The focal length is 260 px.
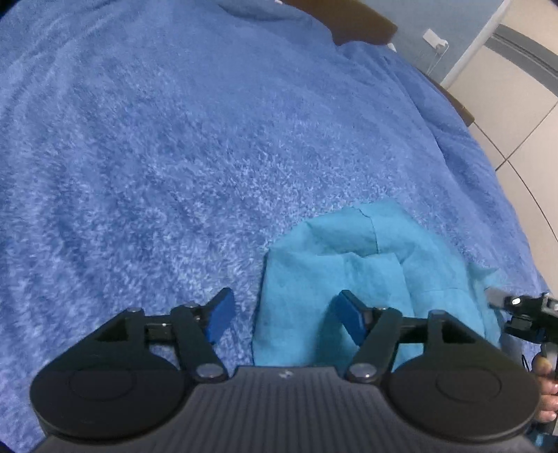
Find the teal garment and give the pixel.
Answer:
(331, 272)

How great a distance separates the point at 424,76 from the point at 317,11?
81.7 cm

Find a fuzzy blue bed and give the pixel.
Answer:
(174,139)

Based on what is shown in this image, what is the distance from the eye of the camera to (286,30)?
3.398ft

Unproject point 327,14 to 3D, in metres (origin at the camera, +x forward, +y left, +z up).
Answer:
(1.235, -0.286, 1.419)

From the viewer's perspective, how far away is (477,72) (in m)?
1.258

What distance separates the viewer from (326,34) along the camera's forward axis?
1182mm

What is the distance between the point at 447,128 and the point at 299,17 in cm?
102.7

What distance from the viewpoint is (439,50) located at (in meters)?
1.385

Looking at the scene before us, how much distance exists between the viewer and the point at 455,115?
88.7cm

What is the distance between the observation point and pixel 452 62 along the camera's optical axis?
1.445 m

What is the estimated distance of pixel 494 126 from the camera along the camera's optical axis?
1.154 meters

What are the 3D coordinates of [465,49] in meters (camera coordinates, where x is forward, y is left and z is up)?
(1.323, -1.498, 1.507)

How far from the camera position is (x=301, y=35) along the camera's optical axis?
1.052 metres

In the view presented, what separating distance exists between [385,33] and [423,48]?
372mm
